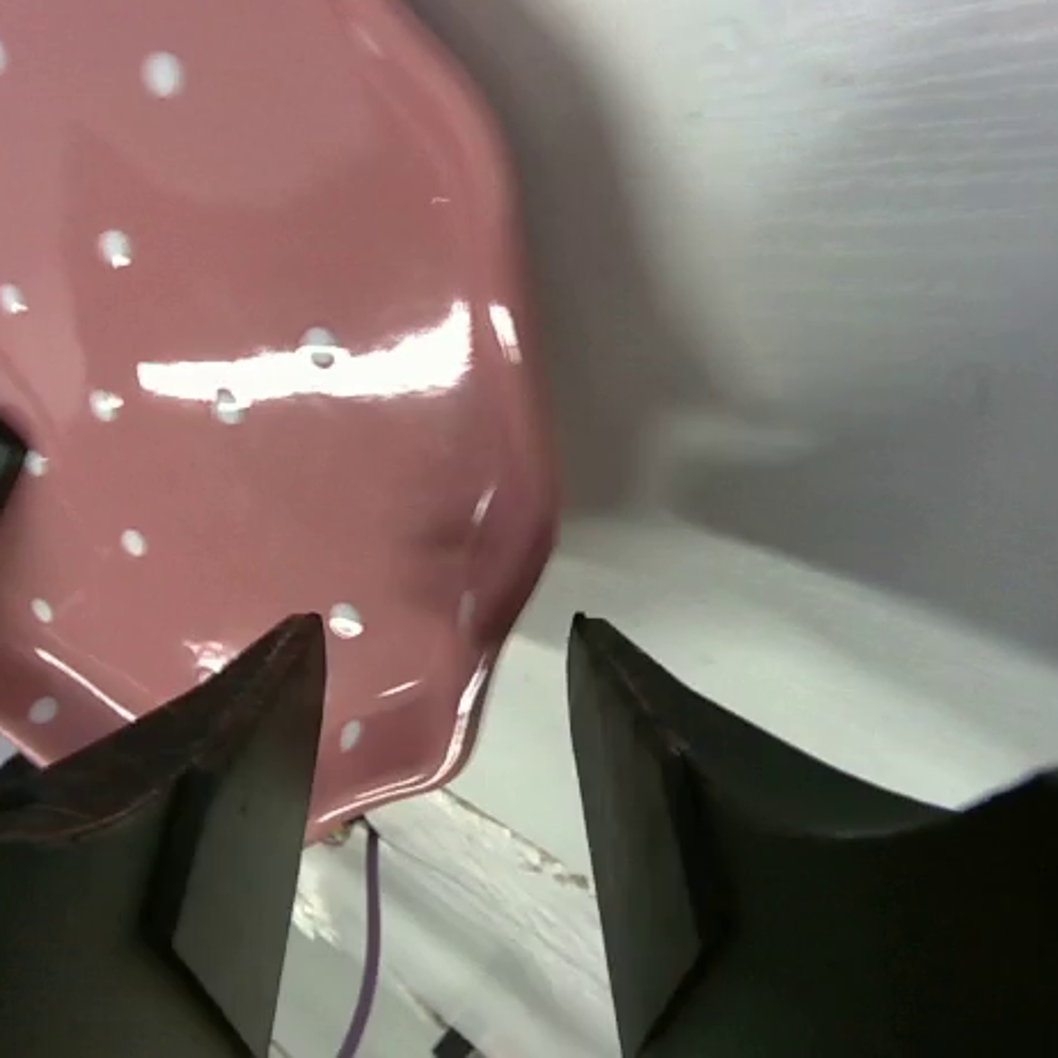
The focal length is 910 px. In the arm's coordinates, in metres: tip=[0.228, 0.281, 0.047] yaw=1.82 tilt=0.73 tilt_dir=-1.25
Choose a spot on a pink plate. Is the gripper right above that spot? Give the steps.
Pink plate: pixel (168, 211)
Where the gripper would land: (458, 616)
Error right in the image: about -0.068 m
Error up in the image: about 0.045 m
Image right, in the arm's axes = (cos(yaw), sin(yaw)) = (cos(1.82), sin(1.82)) = (-0.247, 0.969)
Image up, in the arm's axes = (-sin(yaw), cos(yaw)) = (-0.969, -0.247)
Move = error right * image right + error up * image up = -0.068 * (-0.247, 0.969) + 0.045 * (-0.969, -0.247) = (-0.027, -0.077) m
New position = tip + move = (0.228, 0.281) + (-0.027, -0.077) = (0.201, 0.204) m
Distance to move = sqrt((-0.027)^2 + (-0.077)^2) = 0.082 m
Lined up (within 0.02 m)? 0.082 >= 0.02, so no
